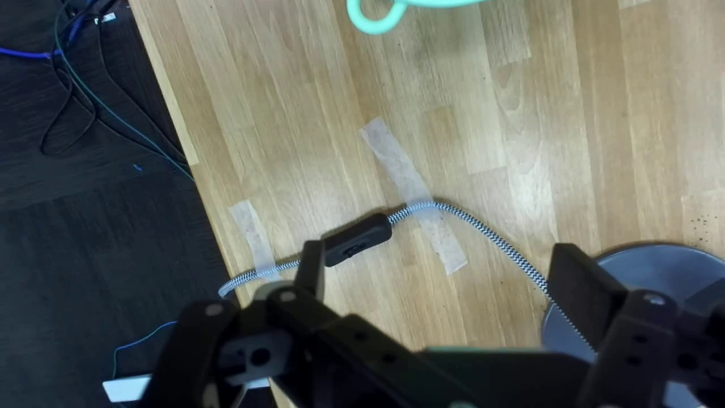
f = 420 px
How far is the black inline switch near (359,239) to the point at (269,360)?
18.0 cm
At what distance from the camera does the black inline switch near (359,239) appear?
29.3 cm
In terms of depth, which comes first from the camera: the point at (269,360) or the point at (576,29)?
the point at (269,360)
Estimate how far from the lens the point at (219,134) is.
30.7 cm
